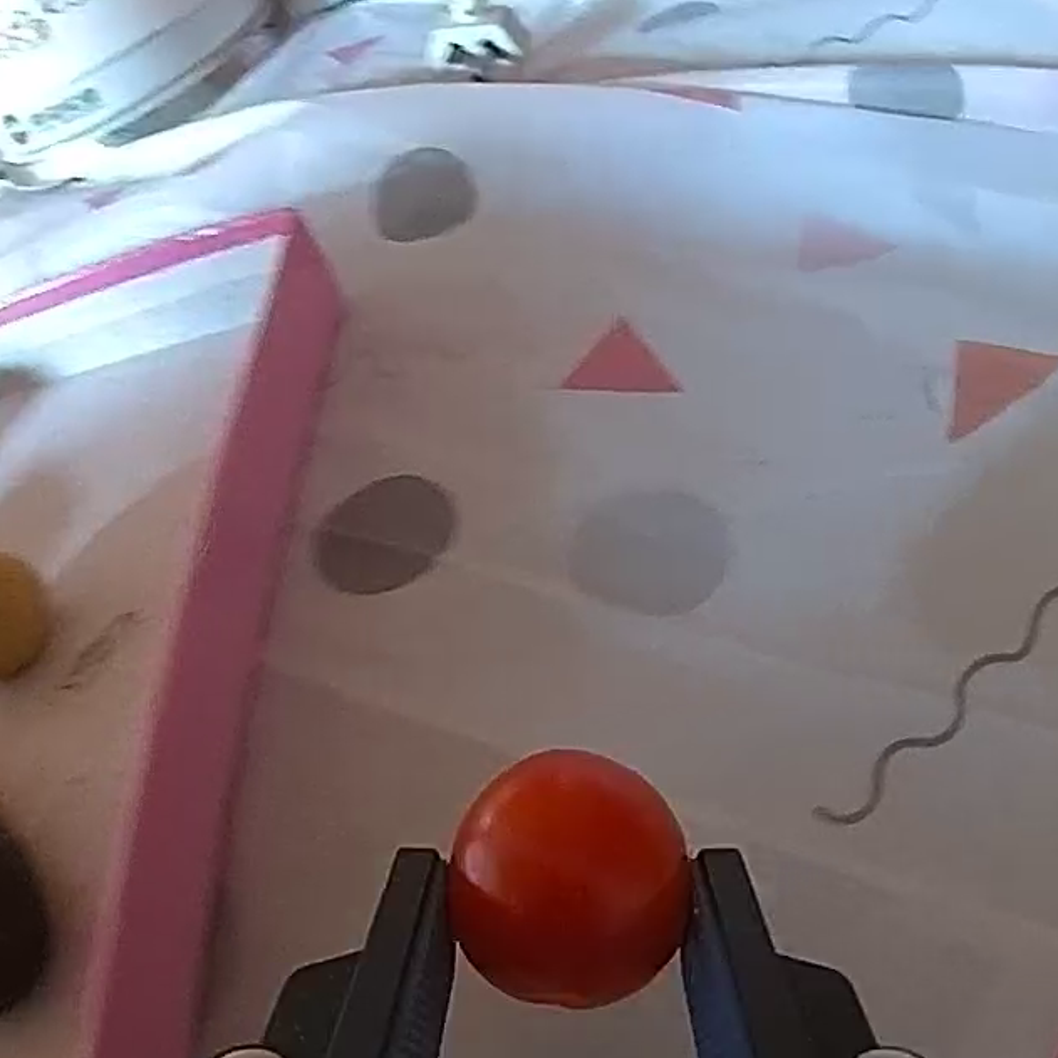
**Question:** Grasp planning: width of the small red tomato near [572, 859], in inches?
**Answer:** About 1.0 in

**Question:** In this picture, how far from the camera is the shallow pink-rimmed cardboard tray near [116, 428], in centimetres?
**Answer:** About 25.4 cm

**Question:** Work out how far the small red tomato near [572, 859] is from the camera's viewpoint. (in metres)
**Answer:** About 0.108 m

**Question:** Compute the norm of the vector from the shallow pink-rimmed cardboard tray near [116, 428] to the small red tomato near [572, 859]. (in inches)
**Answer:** About 8.0 in

